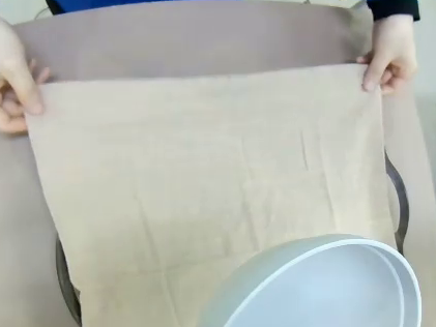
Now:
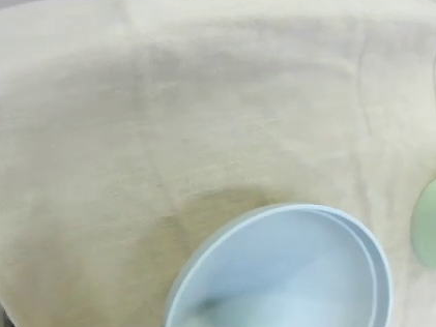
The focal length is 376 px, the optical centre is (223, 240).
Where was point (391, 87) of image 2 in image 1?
[268, 151]
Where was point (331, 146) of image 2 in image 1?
[227, 184]
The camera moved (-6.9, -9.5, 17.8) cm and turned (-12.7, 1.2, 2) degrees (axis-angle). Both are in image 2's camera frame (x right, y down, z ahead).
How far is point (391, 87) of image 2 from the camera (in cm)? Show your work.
Match in image 1: (268, 151)
Lens distortion: too large to triangulate
Depth by eye: about 20.9 cm
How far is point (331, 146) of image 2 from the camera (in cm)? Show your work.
Match in image 1: (227, 184)
Lens distortion: too large to triangulate
Depth by eye: about 20.3 cm
